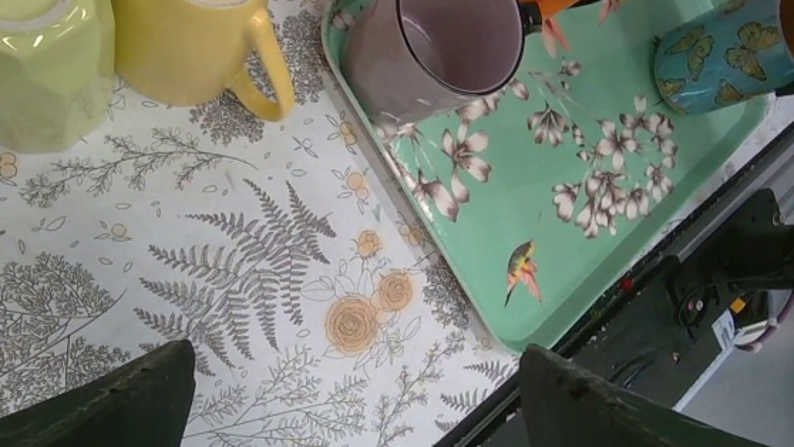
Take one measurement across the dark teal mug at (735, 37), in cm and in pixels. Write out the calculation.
Real size ≈ 7.9 cm
Endpoints: (728, 2), (748, 97)
Size in the image = √((748 - 728)² + (97 - 2)²) = 97 px
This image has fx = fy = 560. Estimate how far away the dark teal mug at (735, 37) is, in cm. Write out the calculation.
Depth = focal length · real size / size in the image = 560 · 7.9 / 97 = 45.6 cm
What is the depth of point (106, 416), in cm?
9.8
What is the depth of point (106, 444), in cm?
9.8
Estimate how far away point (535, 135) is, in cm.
45.2
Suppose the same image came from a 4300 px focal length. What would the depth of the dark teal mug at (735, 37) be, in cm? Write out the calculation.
Depth = focal length · real size / size in the image = 4300 · 7.9 / 97 = 350.2 cm
